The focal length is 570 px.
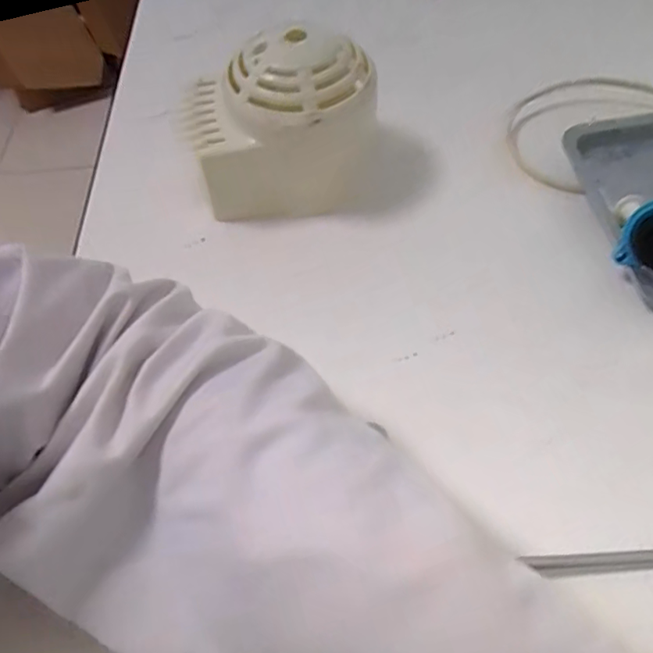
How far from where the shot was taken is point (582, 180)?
0.332 metres

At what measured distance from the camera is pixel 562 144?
13.22 inches

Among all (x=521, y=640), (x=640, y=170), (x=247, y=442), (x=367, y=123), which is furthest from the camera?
(x=640, y=170)

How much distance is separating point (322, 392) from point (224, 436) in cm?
4.0

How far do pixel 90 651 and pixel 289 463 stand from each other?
3.95 inches

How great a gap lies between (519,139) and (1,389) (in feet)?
1.032

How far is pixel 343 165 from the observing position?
1.016 ft

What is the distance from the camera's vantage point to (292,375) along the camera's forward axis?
20.3 cm

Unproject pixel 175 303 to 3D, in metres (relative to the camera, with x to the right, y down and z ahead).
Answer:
(-0.057, -0.009, 0.214)

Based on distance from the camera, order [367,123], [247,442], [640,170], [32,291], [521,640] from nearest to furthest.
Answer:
[521,640] < [247,442] < [32,291] < [367,123] < [640,170]

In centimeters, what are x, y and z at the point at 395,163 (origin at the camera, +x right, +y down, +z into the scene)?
(4.0, -9.5, 33.1)

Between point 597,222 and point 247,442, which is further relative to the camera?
point 597,222

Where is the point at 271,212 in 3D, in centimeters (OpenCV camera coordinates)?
(-3.2, -6.6, 32.9)

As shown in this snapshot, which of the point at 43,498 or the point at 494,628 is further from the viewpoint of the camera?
the point at 43,498

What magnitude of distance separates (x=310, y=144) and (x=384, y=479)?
0.625ft

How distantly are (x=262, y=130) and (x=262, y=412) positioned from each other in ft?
0.545

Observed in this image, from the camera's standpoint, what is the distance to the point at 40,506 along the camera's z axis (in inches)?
7.13

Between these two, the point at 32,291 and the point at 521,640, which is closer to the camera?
the point at 521,640

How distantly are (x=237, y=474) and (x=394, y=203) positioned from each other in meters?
0.213

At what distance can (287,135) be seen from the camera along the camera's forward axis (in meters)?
0.291

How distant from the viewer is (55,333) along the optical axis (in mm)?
188

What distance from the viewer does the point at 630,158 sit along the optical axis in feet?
1.102

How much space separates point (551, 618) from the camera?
14.0cm
